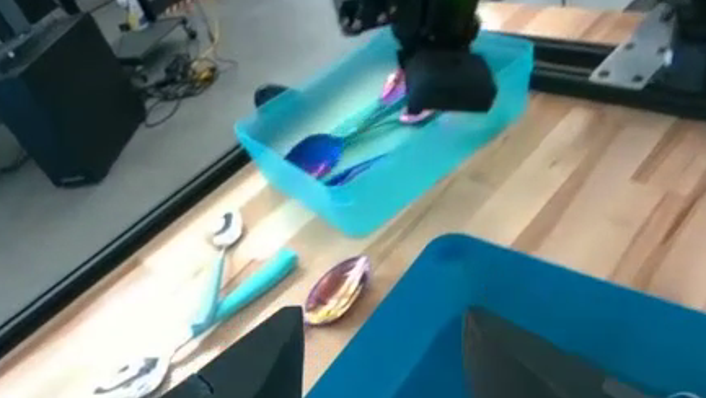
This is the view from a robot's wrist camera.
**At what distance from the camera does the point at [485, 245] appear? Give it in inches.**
The camera is 13 in from the point at [485, 245].

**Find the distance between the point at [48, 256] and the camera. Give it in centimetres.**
It's roughly 205 cm from the lens.

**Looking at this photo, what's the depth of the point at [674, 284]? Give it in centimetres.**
36 cm, roughly.

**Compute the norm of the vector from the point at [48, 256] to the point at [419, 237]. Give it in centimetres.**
The distance is about 206 cm.

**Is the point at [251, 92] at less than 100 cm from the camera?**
Nope.

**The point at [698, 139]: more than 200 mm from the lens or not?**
Yep.

